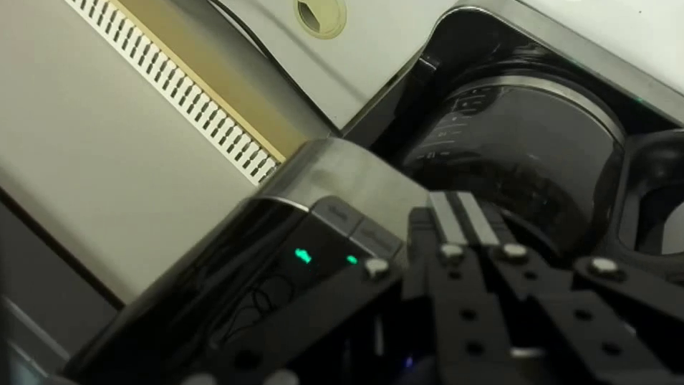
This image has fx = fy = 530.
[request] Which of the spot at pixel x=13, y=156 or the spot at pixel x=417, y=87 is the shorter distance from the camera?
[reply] the spot at pixel x=417, y=87
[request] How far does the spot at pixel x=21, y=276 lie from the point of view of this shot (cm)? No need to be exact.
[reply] 47 centimetres
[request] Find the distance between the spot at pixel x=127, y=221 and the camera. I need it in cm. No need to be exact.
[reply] 54 centimetres
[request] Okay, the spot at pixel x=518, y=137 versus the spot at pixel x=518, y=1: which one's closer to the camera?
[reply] the spot at pixel x=518, y=137
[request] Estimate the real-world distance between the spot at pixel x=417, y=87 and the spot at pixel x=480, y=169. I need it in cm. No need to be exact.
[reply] 13 centimetres
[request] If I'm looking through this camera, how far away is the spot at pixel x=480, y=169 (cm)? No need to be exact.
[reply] 27 centimetres
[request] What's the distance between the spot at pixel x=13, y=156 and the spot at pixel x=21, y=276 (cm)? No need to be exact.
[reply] 13 centimetres
